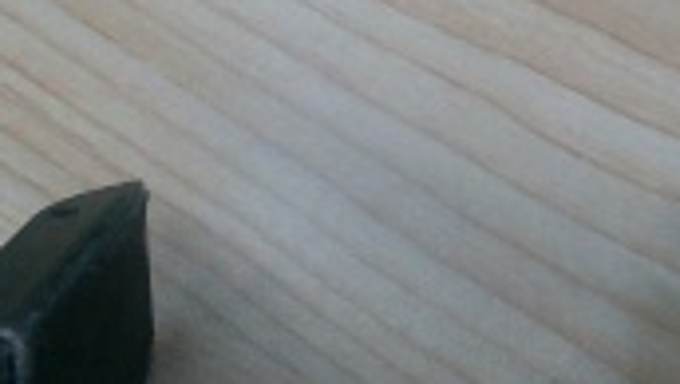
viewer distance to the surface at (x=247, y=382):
10.4 centimeters
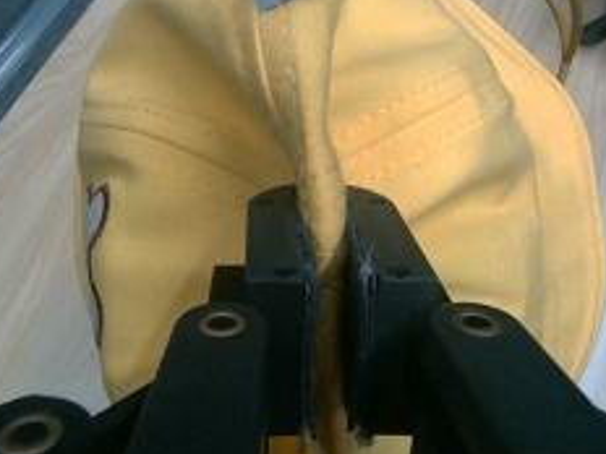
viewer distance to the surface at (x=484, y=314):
7.7 centimeters
